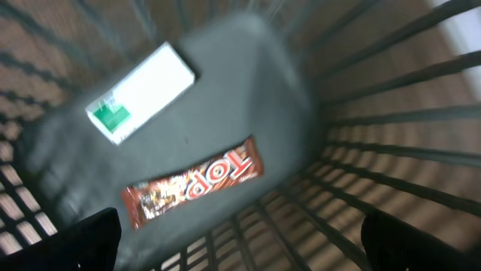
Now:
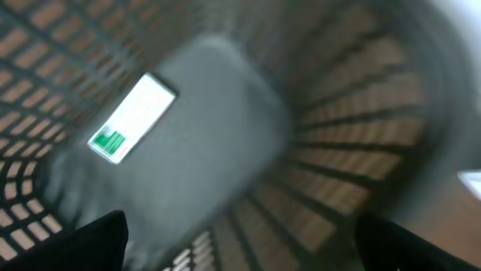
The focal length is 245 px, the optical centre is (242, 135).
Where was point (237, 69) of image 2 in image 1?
[272, 62]
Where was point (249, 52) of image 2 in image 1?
[294, 46]
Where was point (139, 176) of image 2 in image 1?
[139, 162]
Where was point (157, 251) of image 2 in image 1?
[145, 249]
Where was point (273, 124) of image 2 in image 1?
[300, 133]
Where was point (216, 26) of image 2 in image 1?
[262, 7]
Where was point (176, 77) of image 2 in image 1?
[203, 56]
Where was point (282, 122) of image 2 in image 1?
[310, 132]
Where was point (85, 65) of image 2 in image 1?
[100, 23]
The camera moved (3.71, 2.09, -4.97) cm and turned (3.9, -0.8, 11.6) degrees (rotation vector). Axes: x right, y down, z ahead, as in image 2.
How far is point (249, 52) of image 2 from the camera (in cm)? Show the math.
Same point in image 1: (294, 46)
Lens distortion: small
Without the rotation = (294, 46) rotated by (-3.9, 0.8, -11.6) degrees = (279, 55)
Parallax in x = 279 - 249 = 30 px
Pixels from centre = 279 - 242 = 37 px
Depth = (focal length × move right - pixels from centre × move ahead) / parallax = (245 × 3.71 - 37 × (-4.97)) / 30 = (908.95 - (-183.89)) / 30 = 1092.84 / 30 = 36.4 cm
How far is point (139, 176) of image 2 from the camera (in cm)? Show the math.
Same point in image 1: (139, 162)
Lens distortion: small
Without the rotation = (139, 162) rotated by (-3.9, 0.8, -11.6) degrees = (151, 199)
Parallax in y = 199 - 176 = 23 px
Pixels from centre = 199 - 135 = 64 px
Depth = (focal length × move down - pixels from centre × move ahead) / parallax = (245 × 2.09 - 64 × (-4.97)) / 23 = (512.05 - (-318.08)) / 23 = 830.13 / 23 = 36.1 cm
